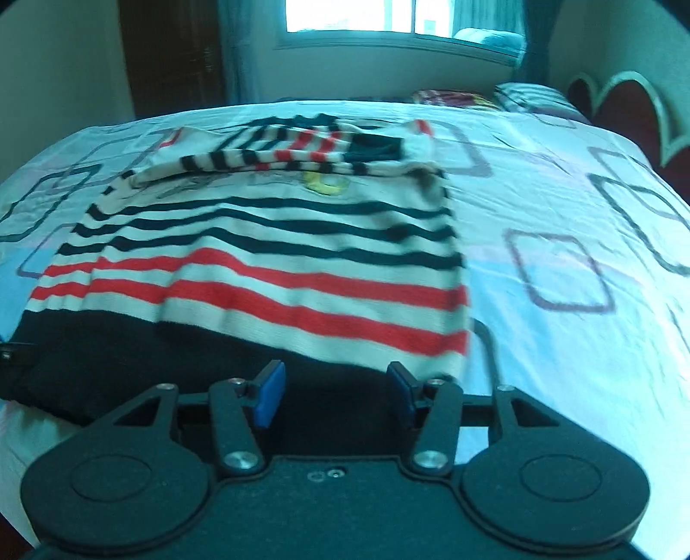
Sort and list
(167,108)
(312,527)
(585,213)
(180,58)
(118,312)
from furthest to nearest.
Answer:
1. (167,108)
2. (180,58)
3. (585,213)
4. (118,312)
5. (312,527)

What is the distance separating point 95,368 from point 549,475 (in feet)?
0.838

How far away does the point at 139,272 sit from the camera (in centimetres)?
23.4

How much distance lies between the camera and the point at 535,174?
38.0cm

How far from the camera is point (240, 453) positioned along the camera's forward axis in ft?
0.193

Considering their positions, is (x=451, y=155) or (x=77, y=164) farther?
(x=77, y=164)

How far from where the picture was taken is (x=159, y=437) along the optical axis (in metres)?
0.059

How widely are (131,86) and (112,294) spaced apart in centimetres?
251.6

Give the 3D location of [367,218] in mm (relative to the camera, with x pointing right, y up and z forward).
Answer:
(26, 69, 284)

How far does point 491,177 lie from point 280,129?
0.984 ft

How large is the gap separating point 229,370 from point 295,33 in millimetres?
2127

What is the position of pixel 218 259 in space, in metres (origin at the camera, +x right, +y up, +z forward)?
(-0.089, 0.026, 0.225)

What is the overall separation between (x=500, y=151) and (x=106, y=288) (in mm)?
550

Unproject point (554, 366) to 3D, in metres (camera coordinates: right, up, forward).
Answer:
(0.143, -0.048, 0.175)

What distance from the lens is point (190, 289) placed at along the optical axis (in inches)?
8.13

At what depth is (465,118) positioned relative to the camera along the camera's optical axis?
55.6 centimetres

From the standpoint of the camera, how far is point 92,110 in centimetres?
141.1

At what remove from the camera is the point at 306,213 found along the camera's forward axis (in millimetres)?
287

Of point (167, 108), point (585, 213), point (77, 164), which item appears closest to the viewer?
point (585, 213)

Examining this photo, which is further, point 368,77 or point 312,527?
point 368,77

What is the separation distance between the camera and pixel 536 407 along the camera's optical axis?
0.074 m

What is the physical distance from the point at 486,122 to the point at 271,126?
44.0cm
